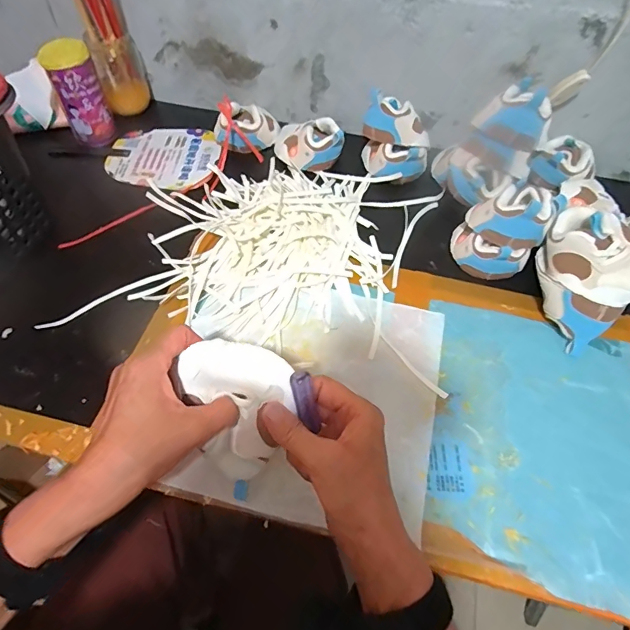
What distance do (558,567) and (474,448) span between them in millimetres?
109

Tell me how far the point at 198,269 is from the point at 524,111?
429 mm

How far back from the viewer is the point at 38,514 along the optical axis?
0.259 m

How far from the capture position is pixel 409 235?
57.6cm

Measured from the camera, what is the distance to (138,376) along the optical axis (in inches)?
11.49

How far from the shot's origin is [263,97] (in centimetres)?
71.5

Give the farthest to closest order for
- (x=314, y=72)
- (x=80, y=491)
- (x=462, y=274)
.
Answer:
(x=314, y=72)
(x=462, y=274)
(x=80, y=491)

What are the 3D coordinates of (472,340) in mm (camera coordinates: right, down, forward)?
(174, 28, 477)

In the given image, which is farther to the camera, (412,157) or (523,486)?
(412,157)

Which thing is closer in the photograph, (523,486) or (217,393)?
(217,393)

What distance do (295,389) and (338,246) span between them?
0.906 ft

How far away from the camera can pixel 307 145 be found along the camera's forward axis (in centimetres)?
62.7

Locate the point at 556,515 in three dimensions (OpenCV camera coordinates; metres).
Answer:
(0.210, 0.175, 0.375)

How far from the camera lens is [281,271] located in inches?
19.99

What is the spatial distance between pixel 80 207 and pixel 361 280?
40.2 cm

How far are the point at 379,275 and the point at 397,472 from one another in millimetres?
236

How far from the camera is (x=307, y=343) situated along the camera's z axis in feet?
1.546

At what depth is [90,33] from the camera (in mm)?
645

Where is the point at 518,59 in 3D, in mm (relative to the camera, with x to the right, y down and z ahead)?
(279, -349, 588)

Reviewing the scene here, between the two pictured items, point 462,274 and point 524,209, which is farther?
point 462,274

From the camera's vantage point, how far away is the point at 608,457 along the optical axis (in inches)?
15.98

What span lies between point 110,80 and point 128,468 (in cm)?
68.0

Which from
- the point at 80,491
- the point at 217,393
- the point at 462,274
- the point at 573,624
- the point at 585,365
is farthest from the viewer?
the point at 573,624
